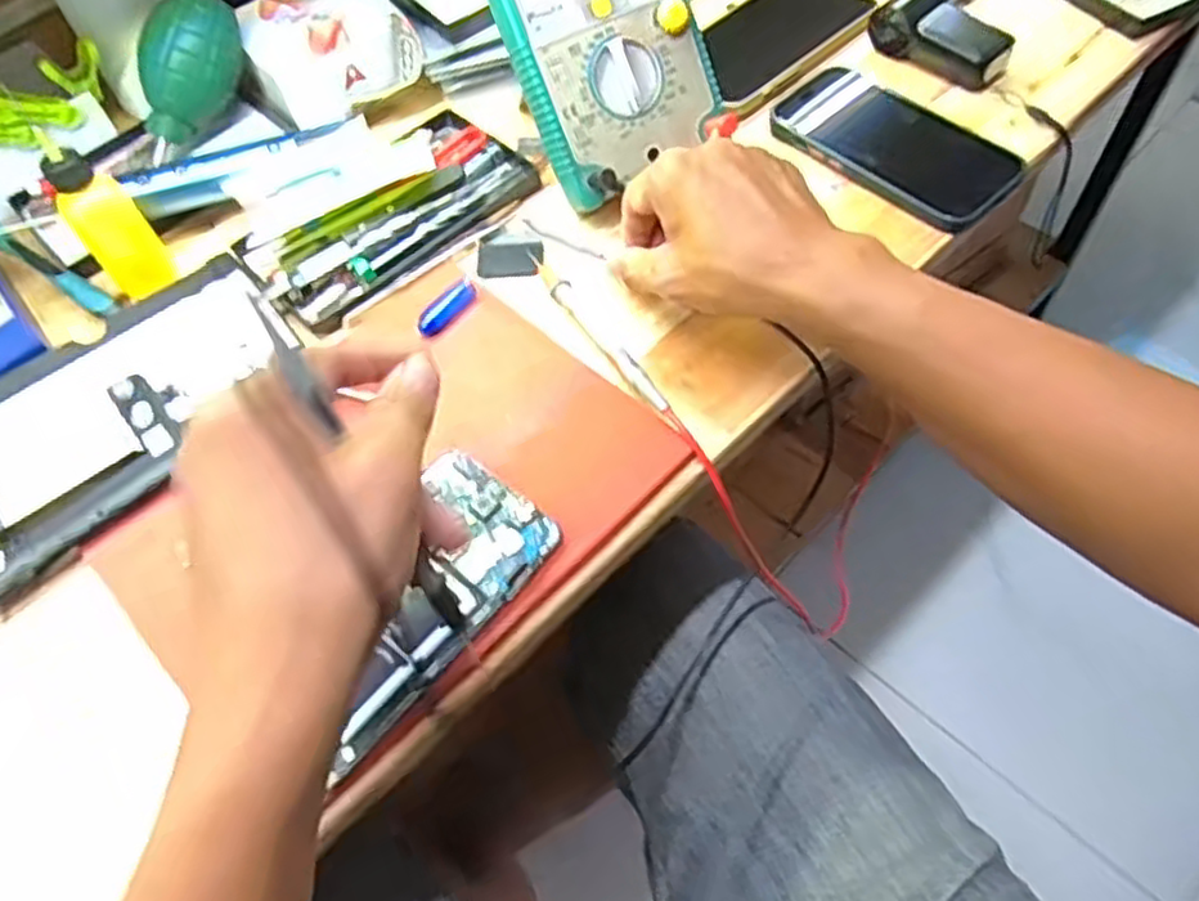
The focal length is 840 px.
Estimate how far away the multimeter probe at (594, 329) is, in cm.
45.7
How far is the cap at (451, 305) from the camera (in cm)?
47.3
